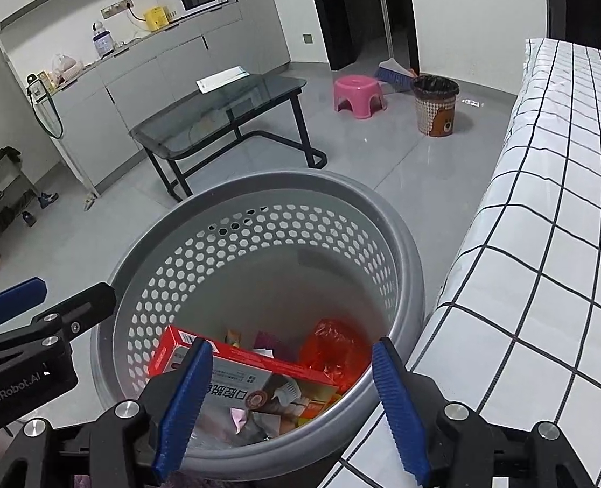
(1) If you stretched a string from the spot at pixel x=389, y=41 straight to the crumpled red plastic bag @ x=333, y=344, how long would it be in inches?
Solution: 81.5 inches
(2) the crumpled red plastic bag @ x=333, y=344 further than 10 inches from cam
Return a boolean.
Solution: true
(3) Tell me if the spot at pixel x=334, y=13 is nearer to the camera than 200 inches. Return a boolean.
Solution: true
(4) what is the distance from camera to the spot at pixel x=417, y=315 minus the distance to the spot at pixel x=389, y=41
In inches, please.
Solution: -63.1 inches
